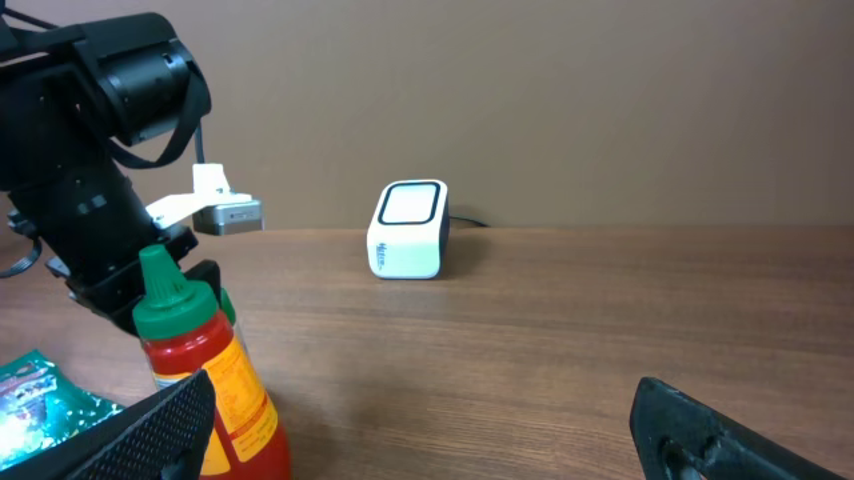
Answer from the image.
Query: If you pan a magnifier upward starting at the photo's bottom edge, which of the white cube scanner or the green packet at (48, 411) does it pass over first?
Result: The green packet.
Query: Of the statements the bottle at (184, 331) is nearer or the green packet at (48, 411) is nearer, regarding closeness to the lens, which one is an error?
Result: The green packet is nearer.
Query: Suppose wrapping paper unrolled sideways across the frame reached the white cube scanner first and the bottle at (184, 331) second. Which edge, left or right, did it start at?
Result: Right.
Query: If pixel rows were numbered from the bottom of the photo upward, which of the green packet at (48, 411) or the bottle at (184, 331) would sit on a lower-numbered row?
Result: The green packet.
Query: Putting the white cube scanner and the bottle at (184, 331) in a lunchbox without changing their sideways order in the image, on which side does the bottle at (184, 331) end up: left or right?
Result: Left.
